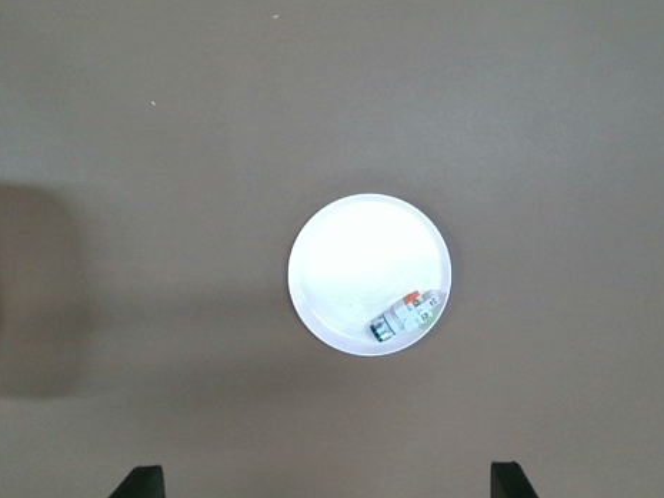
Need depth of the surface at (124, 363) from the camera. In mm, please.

~667 millimetres.

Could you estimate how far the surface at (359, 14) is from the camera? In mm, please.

~617 millimetres.

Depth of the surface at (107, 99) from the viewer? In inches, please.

~25.3 inches.

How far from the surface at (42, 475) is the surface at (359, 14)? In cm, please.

~66.6 centimetres.

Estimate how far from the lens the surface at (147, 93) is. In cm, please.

~64.0 centimetres.

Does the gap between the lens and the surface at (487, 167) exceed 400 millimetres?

Yep.

